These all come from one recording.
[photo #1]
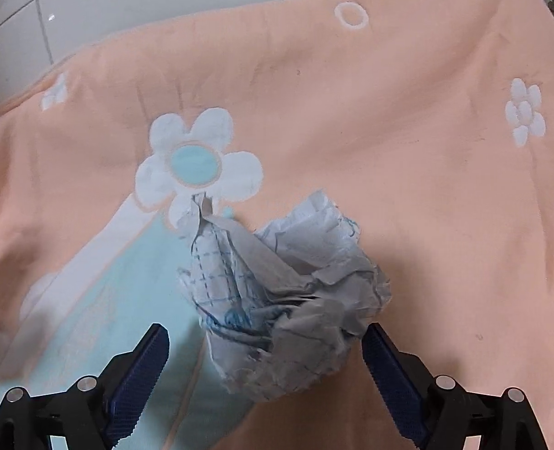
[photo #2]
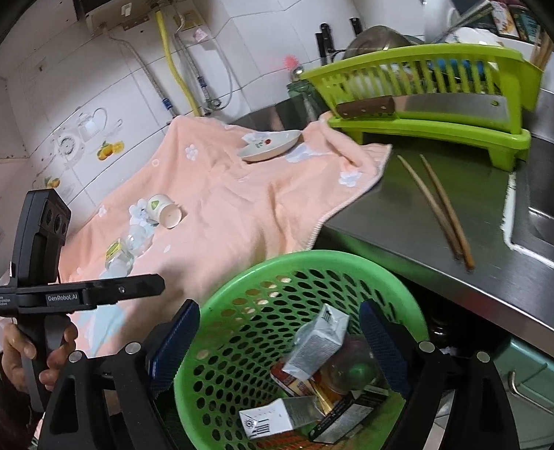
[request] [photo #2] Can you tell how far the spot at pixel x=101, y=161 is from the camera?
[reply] It's about 54.7 centimetres away.
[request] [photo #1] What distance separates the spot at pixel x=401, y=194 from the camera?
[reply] Somewhere near 16.9 centimetres.
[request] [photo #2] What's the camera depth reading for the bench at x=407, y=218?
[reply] It's about 21.6 centimetres away.
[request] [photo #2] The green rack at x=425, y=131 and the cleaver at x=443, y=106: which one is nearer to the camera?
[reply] The cleaver is the nearer one.
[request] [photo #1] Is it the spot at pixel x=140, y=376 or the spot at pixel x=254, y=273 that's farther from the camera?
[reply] The spot at pixel x=254, y=273 is more distant.
